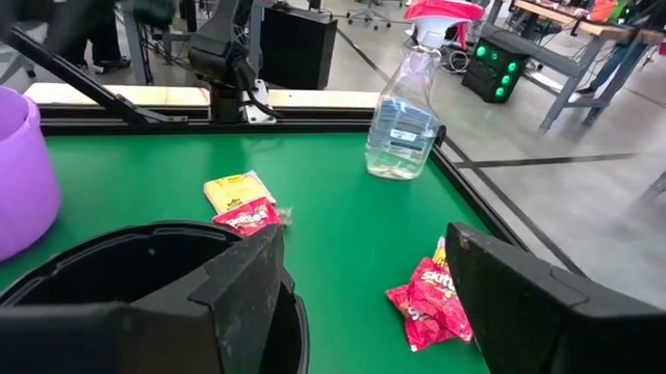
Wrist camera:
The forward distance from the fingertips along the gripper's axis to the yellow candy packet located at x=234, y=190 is 0.346 metres.
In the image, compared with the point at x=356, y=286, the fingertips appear higher.
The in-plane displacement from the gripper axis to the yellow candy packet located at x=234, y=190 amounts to 0.148 metres left and 0.119 metres down.
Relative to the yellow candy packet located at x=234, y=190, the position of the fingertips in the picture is lower.
